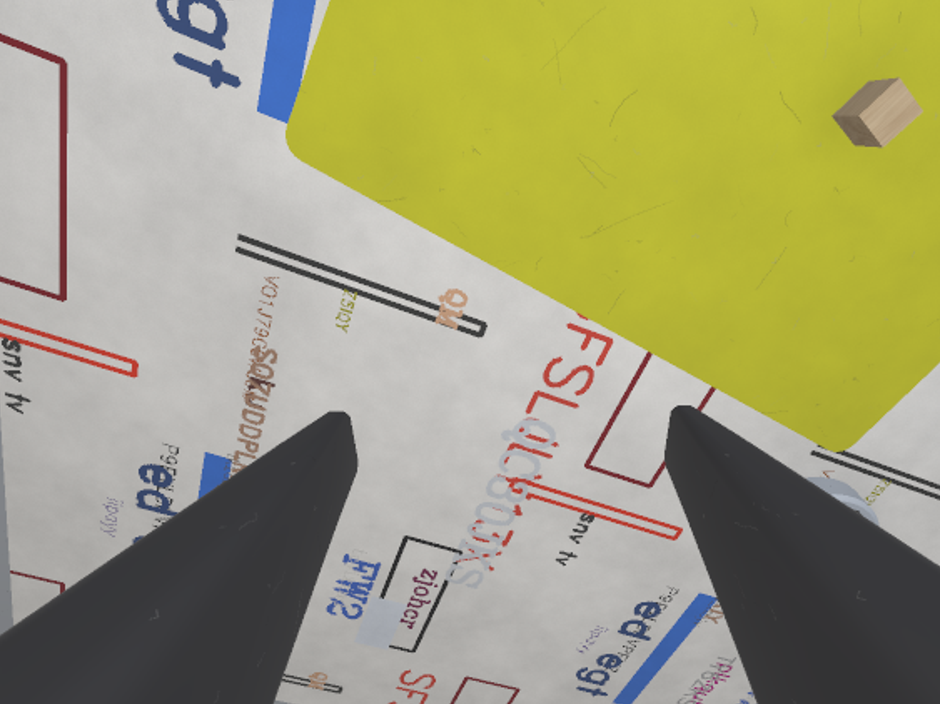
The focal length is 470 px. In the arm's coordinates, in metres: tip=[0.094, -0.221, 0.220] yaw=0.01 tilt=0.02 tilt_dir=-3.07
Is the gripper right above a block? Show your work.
Block: at (877, 112)
Where the gripper would land: (516, 231)
Error right in the image ~ 0.172 m
Error up in the image ~ 0.060 m
Image right, in the arm's axes = (cos(yaw), sin(yaw)) = (cos(0.01), sin(0.01)) = (1.000, 0.010)
Image up, in the arm's axes = (-sin(yaw), cos(yaw)) = (-0.010, 1.000)
Move = error right * image right + error up * image up = 0.172 * (1.000, 0.010) + 0.060 * (-0.010, 1.000) = (0.171, 0.062) m
Target = tip + move = (0.094, -0.221) + (0.171, 0.062) = (0.265, -0.159) m
Distance to move = sqrt(0.171**2 + 0.062**2) = 0.182 m
Lined up (within 0.02 m)? 0.182 >= 0.02, so no
